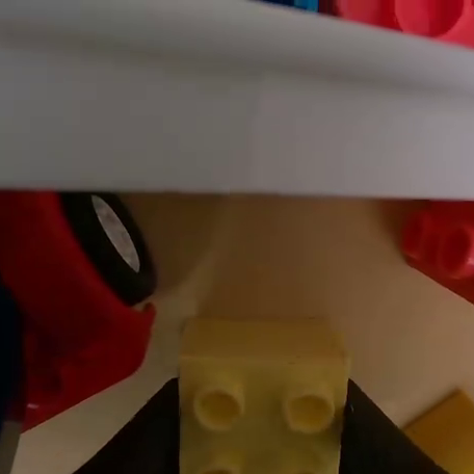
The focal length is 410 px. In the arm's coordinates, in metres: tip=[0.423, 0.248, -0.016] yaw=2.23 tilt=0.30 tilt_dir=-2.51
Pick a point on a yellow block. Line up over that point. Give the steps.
Yellow block: at (264, 399)
Spot straight below the gripper: (257, 400)
Offset right in the image ≈ 0.002 m
Offset up in the image ≈ 0.009 m
Image right, in the arm's axes = (cos(yaw), sin(yaw)) = (cos(2.23), sin(2.23)) = (-0.612, 0.790)
Image up, in the arm's axes = (-sin(yaw), cos(yaw)) = (-0.790, -0.612)
Move = offset right * image right + offset up * image up = 0.002 * (-0.612, 0.790) + 0.009 * (-0.790, -0.612) = (-0.008, -0.004) m
Goal = tip + move = (0.423, 0.248) + (-0.008, -0.004) = (0.415, 0.244) m
Length of the move = sqrt((-0.008)^2 + (-0.004)^2) = 0.009 m
Lined up before moving (within 0.02 m)? 0.009 < 0.02, so yes
